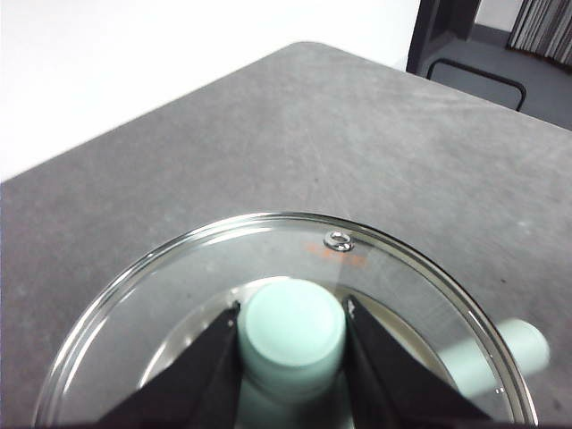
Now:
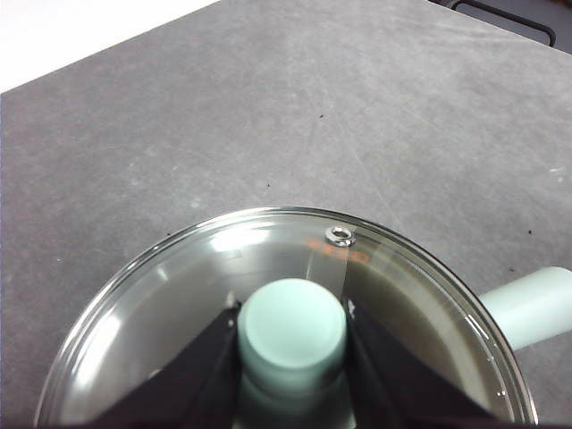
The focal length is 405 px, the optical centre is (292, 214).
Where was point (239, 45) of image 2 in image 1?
[241, 117]
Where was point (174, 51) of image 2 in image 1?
[184, 124]
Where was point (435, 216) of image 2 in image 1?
hidden
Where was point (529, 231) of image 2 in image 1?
[503, 280]
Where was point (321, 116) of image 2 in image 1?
[316, 180]
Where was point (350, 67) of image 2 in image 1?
[339, 135]
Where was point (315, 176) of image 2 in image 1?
hidden
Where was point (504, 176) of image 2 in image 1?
[478, 230]
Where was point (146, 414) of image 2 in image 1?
on the gripper
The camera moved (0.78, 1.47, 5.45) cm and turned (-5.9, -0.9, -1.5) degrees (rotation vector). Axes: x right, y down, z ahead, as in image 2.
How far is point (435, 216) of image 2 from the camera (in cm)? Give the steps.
Same point in image 1: hidden, so can't triangulate
Depth ≈ 38.1 cm
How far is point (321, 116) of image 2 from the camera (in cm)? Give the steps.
Same point in image 1: (316, 180)
Lens distortion: small
Corrected for the turn = (316, 180) rotated by (5.9, 0.9, 1.5) degrees = (324, 138)
Disparity in y = 138 − 116 = 22 px
Pixels from centre = 138 − 214 = -76 px
Depth = (focal length × move down − pixels from centre × move ahead) ÷ disparity = (405 × 1.47 − (-76) × 5.45) ÷ 22 = (595.35 − (-414.2)) ÷ 22 = 1009.55 ÷ 22 = 45.9 cm
